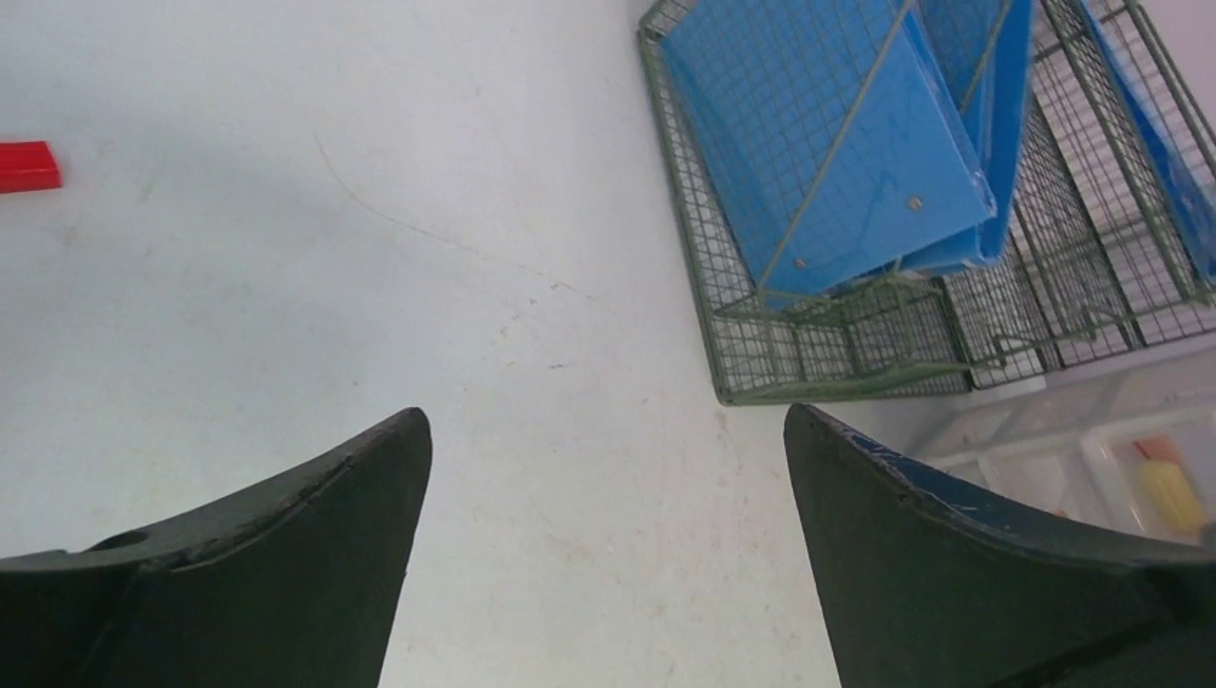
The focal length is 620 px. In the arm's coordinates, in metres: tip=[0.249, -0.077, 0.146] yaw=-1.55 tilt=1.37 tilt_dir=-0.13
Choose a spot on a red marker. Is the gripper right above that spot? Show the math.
Red marker: at (32, 175)
Spot straight below the gripper: (398, 509)
Gap right in the picture ≈ -0.145 m
Gap up in the picture ≈ 0.095 m
Picture right, in the arm's axes = (cos(yaw), sin(yaw)) = (cos(-1.55), sin(-1.55)) = (0.021, -1.000)
Picture up, in the arm's axes = (-sin(yaw), cos(yaw)) = (1.000, 0.021)
Move = gap right × picture right + gap up × picture up = -0.145 × (0.021, -1.000) + 0.095 × (1.000, 0.021) = (0.092, 0.147) m
Target = tip + move = (0.249, -0.077) + (0.092, 0.147) = (0.341, 0.070) m
Length of the move = √(0.092² + 0.147²) = 0.173 m
Lined up (within 0.02 m)? 0.173 ≥ 0.02, so no
